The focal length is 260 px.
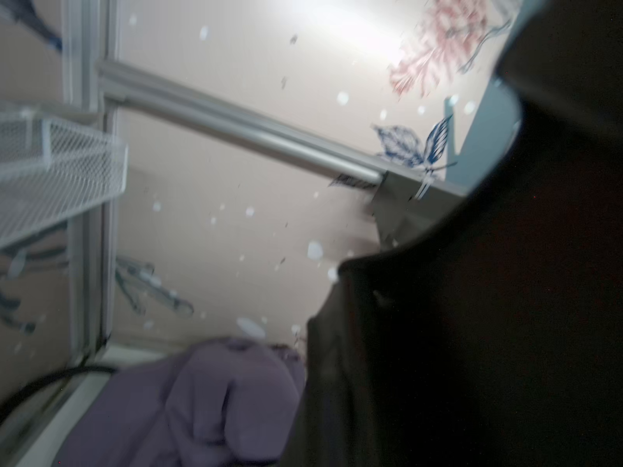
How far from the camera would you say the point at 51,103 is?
1.041 feet

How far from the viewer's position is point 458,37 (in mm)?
375

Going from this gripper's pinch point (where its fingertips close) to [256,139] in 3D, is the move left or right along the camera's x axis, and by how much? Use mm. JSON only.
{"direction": "left", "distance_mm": 83}

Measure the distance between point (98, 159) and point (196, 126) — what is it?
0.461ft

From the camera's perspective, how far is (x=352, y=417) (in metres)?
0.062

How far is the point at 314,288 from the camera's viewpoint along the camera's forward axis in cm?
52.8

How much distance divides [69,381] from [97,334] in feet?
0.286

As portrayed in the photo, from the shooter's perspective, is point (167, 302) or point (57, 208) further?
point (167, 302)

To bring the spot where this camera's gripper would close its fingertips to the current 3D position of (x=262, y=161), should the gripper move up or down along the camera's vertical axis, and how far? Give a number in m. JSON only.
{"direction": "up", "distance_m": 0.158}

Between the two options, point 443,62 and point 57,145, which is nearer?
point 57,145

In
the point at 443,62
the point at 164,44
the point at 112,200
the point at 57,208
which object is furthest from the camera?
the point at 112,200

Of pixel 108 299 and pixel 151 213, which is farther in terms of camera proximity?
pixel 108 299

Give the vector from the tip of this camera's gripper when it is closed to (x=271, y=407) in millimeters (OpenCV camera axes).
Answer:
(-58, 164, 256)

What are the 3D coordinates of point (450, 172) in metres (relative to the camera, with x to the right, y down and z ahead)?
(0.250, -0.103, 0.454)

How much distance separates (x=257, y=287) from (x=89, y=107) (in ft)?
1.143

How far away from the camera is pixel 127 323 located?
52.7 centimetres

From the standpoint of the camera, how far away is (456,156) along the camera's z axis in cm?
44.3

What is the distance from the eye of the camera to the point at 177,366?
1.386ft

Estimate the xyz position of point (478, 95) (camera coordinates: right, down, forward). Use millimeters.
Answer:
(273, -210, 407)

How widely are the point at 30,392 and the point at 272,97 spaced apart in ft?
1.684

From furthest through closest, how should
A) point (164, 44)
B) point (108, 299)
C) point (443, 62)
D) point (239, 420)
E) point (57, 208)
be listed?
point (108, 299) → point (443, 62) → point (164, 44) → point (239, 420) → point (57, 208)

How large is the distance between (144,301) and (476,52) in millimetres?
692

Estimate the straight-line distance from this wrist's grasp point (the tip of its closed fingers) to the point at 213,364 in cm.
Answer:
33.6

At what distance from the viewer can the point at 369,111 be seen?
408 mm

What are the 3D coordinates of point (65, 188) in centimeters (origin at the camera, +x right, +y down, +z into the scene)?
(-23.5, -4.1, 26.7)

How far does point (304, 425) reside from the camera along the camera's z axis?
2.68 inches

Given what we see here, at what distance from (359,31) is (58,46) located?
1.209 feet
